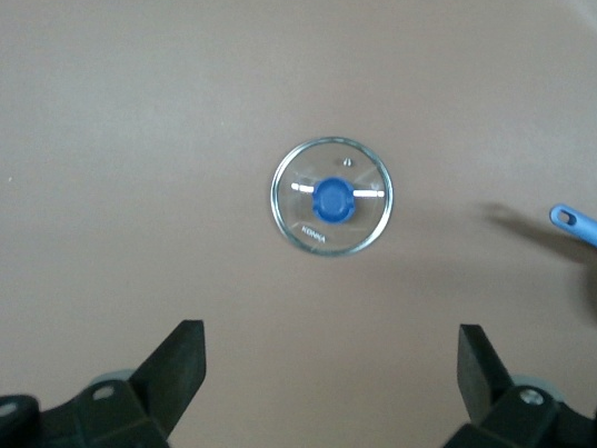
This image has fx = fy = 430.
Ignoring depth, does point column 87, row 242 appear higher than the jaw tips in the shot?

Yes.

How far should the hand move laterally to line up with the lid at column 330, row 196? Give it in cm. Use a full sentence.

The left-right offset of the lid at column 330, row 196 with respect to the end effector is 2.8 cm to the left.

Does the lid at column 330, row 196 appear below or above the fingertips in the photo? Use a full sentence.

In the photo, the lid at column 330, row 196 is above the fingertips.

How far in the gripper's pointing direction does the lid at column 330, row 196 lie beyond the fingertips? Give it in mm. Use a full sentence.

In the pointing direction, the distance still to close between the jaws and the lid at column 330, row 196 is 410 mm.

